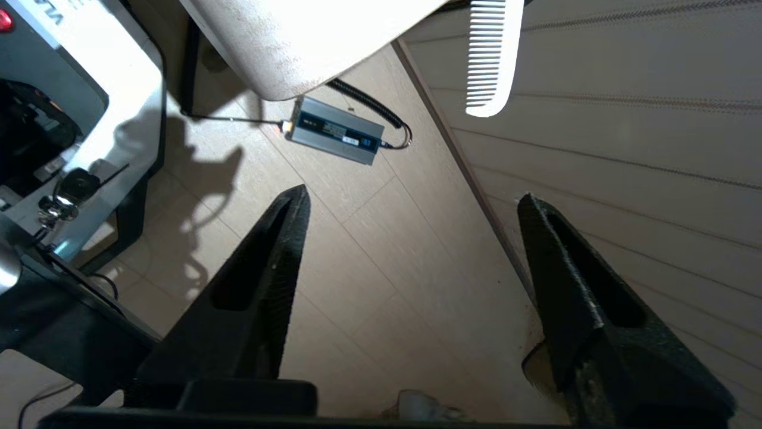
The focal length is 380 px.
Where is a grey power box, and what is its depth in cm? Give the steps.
Position in the image: (329, 130)
Endpoints: (292, 116), (379, 146)
Size in pixels = √((379 - 292)² + (146 - 116)²) = 92 px
True size ≈ 22.6 cm
Depth = focal length · true size / size in pixels = 380 · 22.6 / 92 = 93.3 cm
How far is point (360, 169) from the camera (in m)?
0.96
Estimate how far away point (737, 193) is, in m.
0.46
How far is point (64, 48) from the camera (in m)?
0.51
